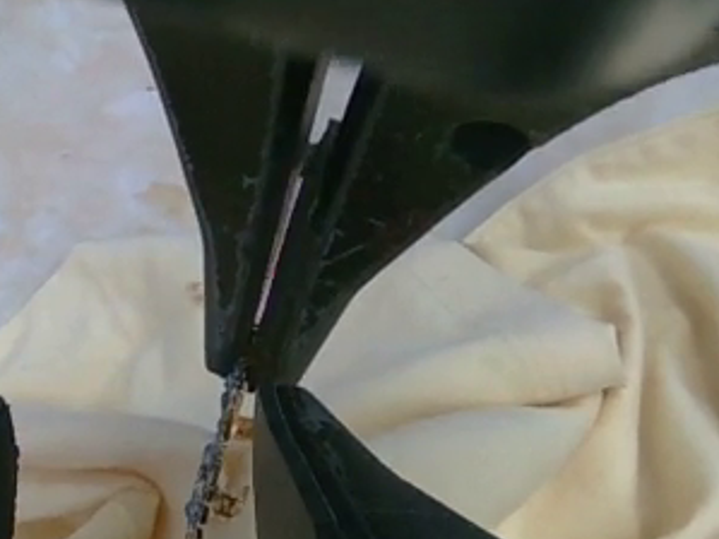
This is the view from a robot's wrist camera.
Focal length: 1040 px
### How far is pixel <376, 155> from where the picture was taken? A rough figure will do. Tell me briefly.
0.11 m, roughly.

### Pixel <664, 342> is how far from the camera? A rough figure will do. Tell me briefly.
The camera is 0.32 m from pixel <664, 342>.

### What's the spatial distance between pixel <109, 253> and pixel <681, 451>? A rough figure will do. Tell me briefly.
It comes to 0.18 m.

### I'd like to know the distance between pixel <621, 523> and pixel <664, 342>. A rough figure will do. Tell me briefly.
The distance is about 0.06 m.

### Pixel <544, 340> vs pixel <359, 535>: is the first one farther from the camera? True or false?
true

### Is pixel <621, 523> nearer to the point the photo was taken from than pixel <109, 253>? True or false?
true

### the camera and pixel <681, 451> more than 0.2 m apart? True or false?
true

